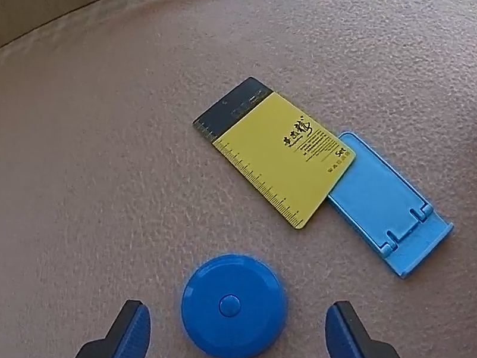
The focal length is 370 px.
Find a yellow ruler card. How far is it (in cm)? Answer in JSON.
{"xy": [282, 151], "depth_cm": 19.6}
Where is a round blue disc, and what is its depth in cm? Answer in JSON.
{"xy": [232, 301], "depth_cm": 16.5}
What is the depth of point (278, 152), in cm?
19.7
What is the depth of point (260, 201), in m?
0.19
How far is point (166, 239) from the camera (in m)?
0.20
